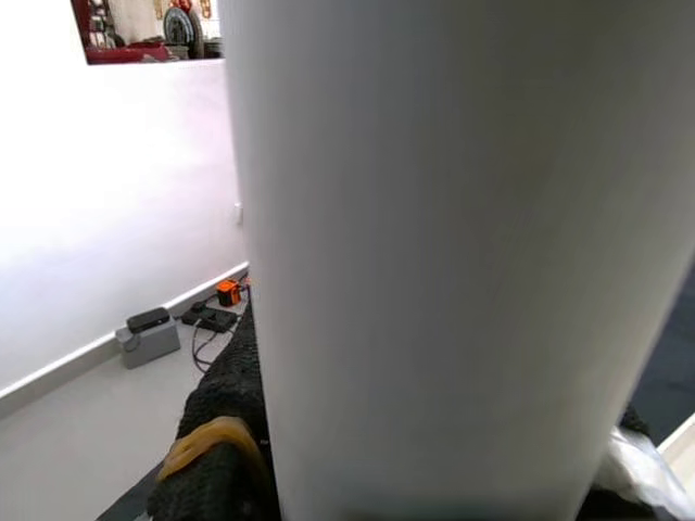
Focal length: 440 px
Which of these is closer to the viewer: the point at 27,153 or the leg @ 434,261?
The leg @ 434,261
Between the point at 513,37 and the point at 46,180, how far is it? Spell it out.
One hundred twenty-four centimetres
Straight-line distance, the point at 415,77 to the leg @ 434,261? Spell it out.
Two centimetres
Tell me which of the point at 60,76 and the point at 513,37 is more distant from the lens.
The point at 60,76
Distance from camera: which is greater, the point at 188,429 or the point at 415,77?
The point at 188,429
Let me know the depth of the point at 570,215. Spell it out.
Four centimetres
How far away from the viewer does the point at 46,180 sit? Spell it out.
One hundred three centimetres
